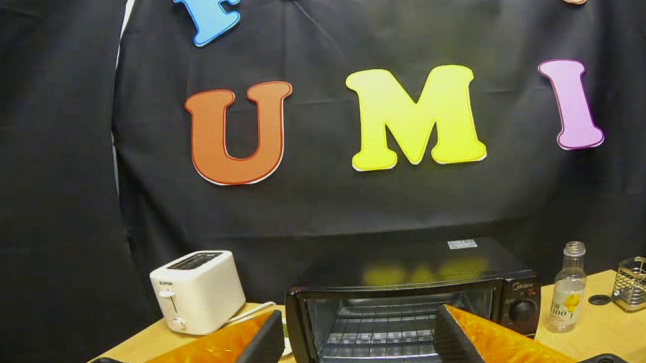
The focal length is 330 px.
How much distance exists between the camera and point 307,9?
2.641 feet

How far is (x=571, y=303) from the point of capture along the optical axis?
1.216ft

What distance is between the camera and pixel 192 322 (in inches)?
21.70

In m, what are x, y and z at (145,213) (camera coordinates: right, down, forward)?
(-0.555, 0.113, 0.882)

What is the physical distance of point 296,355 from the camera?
1.327 feet

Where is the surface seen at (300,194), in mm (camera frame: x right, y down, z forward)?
(-58, 38, 813)

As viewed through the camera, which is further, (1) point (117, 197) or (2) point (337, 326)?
(1) point (117, 197)

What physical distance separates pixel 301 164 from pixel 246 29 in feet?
1.630

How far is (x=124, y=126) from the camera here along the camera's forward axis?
85.7cm

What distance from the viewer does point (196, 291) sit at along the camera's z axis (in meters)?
0.557

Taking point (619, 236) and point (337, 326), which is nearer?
point (337, 326)

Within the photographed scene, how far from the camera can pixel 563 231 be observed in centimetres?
66.7

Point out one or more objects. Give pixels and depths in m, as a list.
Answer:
- black electric oven (407, 310): 0.548 m
- white toaster (197, 290): 0.558 m

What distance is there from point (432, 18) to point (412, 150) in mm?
426

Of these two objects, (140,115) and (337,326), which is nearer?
(337,326)

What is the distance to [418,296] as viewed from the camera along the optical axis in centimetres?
35.4

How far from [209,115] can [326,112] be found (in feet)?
1.086

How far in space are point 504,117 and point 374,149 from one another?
357 mm
